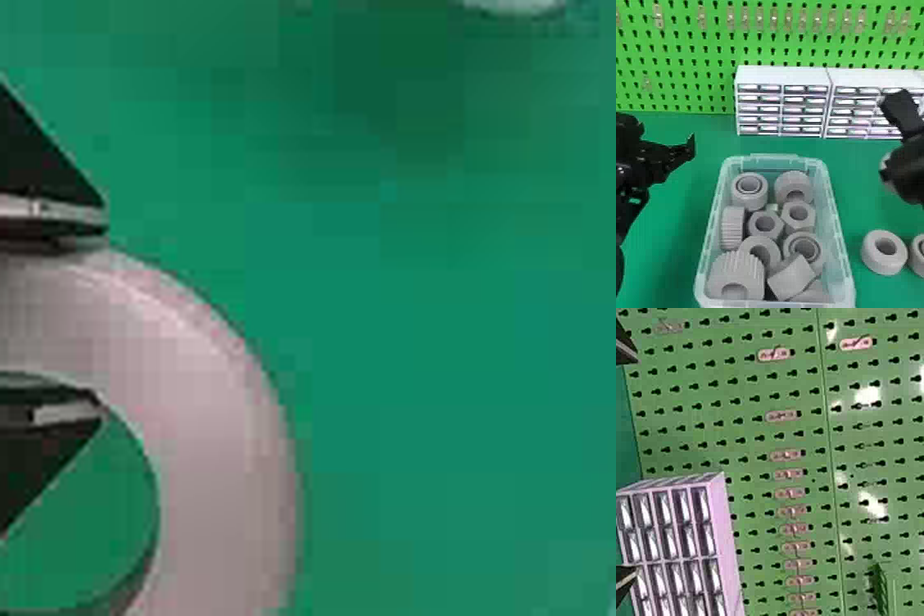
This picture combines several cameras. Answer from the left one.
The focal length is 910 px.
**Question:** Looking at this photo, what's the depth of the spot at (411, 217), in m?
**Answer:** 0.424 metres

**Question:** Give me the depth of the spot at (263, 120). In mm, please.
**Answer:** 390 millimetres

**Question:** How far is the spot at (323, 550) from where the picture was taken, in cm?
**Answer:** 45.7 centimetres

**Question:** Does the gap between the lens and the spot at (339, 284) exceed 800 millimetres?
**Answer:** no

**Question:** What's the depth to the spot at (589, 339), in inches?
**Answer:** 18.8 inches

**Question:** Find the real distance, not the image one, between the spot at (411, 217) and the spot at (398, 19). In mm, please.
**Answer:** 88 millimetres

